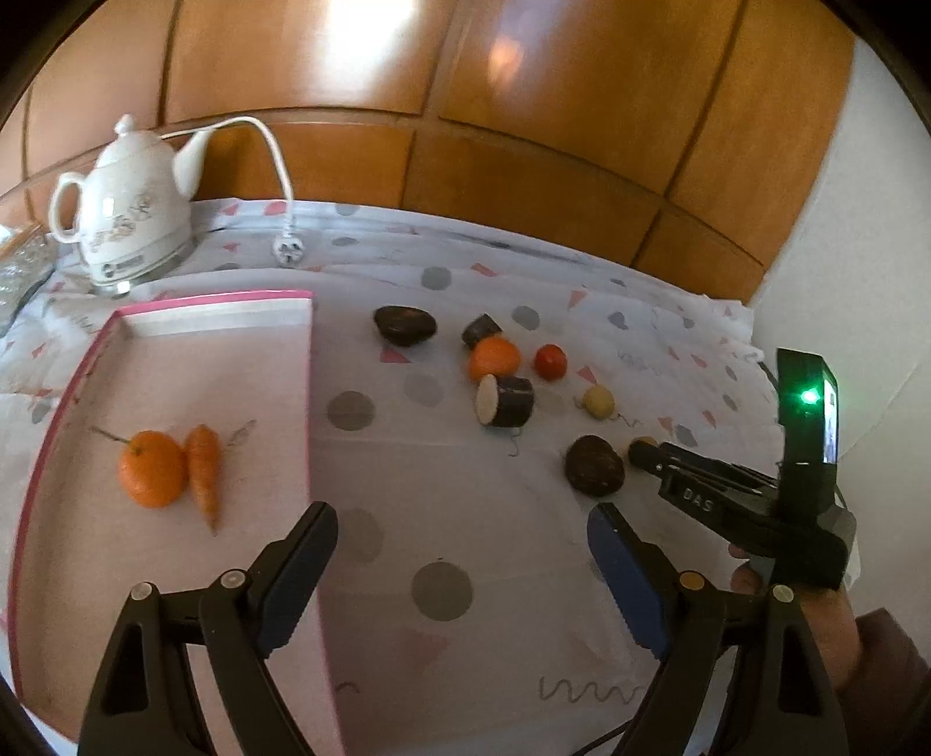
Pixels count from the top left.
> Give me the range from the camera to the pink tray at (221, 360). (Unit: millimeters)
212 millimeters or so.
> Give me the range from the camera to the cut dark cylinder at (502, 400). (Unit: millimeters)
223 millimeters or so.
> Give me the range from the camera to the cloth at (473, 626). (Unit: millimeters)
148 millimeters or so.
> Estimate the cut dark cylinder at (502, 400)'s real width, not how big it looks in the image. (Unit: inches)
1.6 inches wide.
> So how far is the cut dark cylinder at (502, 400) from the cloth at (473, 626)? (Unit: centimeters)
Approximately 13.3 centimeters.
